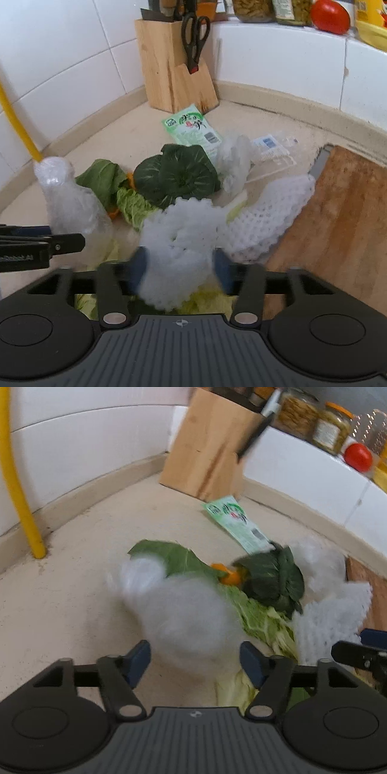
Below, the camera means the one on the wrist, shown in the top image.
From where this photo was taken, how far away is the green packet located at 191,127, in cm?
Roughly 37.1 centimeters.
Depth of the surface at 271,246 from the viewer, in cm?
Roughly 19.7 centimeters.
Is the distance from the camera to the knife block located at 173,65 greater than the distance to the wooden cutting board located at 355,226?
Yes.
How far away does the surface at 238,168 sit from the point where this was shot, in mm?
Roughly 234 millimeters.
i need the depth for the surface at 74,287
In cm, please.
Roughly 7.6 centimeters.
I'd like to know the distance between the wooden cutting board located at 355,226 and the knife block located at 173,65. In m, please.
Roughly 0.367 meters.
